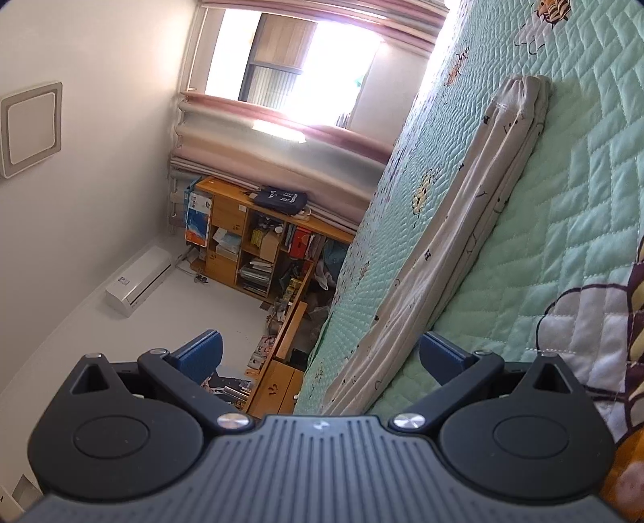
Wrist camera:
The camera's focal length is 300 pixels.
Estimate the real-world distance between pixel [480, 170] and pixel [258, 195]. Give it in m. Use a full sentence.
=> distance from pixel [480, 170] to pixel [258, 195] is roughly 2.36 m
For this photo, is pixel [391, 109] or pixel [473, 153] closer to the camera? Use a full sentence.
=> Looking at pixel [391, 109] and pixel [473, 153], the camera sits closer to pixel [473, 153].
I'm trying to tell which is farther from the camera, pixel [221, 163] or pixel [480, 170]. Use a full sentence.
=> Of the two, pixel [221, 163] and pixel [480, 170], the farther is pixel [221, 163].
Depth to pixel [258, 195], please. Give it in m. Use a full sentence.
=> From the lens, pixel [258, 195] is about 2.43 m away.
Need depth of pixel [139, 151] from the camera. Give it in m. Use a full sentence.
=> The picture puts pixel [139, 151] at a depth of 2.17 m.
